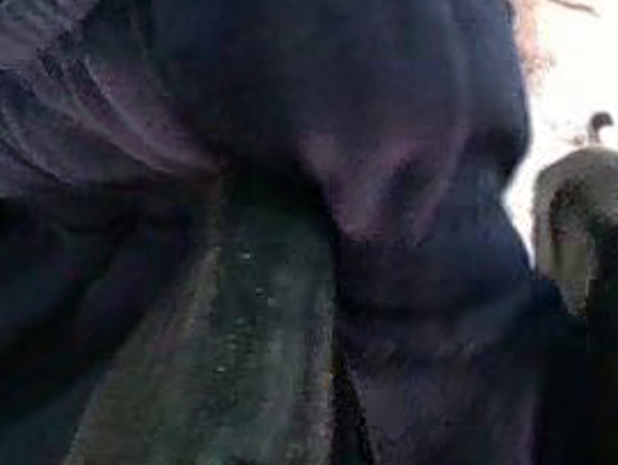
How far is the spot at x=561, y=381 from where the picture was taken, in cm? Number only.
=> 8.4
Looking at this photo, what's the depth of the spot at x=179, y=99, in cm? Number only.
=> 8.1
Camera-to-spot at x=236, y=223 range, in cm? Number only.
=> 7.6
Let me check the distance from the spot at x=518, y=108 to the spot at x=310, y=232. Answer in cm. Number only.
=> 2.1
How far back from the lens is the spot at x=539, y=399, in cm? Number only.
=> 8.4
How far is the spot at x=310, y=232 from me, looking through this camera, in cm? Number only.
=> 7.6
